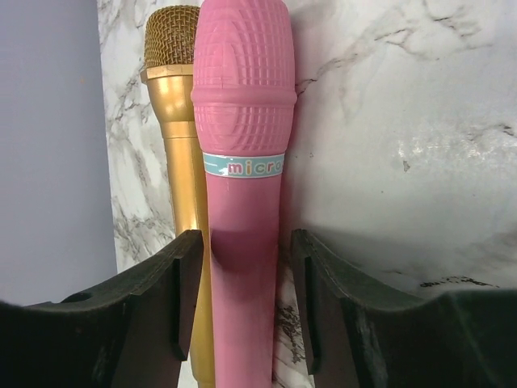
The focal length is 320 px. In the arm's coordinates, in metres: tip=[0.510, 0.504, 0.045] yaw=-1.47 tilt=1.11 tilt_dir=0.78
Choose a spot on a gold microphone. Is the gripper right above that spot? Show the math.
Gold microphone: at (171, 26)
Going straight down, the gripper lands at: (247, 237)
Error right in the image ≈ -0.026 m
Error up in the image ≈ 0.099 m
Image right, in the arm's axes = (cos(yaw), sin(yaw)) = (cos(-1.47), sin(-1.47)) = (0.101, -0.995)
Image up, in the arm's axes = (-sin(yaw), cos(yaw)) = (0.995, 0.101)
Move = error right × image right + error up × image up = -0.026 × (0.101, -0.995) + 0.099 × (0.995, 0.101) = (0.096, 0.036) m
New position = tip + move = (0.510, 0.504) + (0.096, 0.036) = (0.606, 0.540) m
Length of the move = √(0.096² + 0.036²) = 0.103 m
Lined up (within 0.02 m)? 0.103 ≥ 0.02, so no
